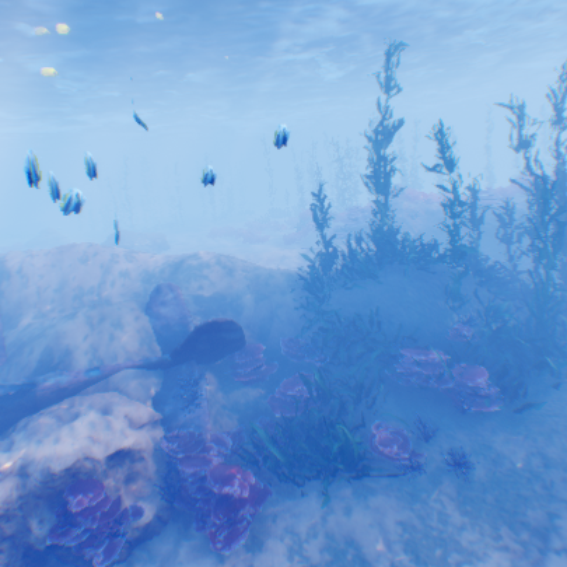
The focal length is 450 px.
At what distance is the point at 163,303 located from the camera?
13.0 meters

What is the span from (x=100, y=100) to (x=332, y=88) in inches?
888

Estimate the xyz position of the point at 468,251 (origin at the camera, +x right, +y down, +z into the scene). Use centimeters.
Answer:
(472, -91, 1165)

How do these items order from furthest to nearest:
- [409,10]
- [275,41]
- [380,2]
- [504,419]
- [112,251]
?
[275,41] → [409,10] → [380,2] → [112,251] → [504,419]

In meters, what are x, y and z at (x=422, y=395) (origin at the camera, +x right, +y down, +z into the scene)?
(3.34, 2.62, 11.48)

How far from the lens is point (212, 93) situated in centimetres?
3896

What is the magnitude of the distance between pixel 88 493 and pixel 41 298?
30.9ft

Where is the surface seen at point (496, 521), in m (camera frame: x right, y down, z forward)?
(3.65, 4.02, 8.51)

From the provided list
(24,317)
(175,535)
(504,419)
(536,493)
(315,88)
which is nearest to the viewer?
(536,493)

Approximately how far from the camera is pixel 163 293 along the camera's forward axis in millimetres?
13259

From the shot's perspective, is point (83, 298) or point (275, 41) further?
point (275, 41)

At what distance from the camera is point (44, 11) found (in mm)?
16597

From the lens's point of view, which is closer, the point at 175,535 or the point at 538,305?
the point at 175,535

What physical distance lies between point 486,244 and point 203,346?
51.8 ft

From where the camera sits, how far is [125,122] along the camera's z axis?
52879mm

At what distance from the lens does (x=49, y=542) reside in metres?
8.13

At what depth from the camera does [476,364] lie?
36.7 ft

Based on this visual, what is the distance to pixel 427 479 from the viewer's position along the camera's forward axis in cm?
956

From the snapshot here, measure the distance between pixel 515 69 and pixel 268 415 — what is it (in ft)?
154

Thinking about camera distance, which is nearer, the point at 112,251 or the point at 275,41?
the point at 112,251

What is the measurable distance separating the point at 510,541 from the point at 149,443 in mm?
6917

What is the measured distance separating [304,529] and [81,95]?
35.9 meters

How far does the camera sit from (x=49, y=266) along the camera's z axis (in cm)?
1647
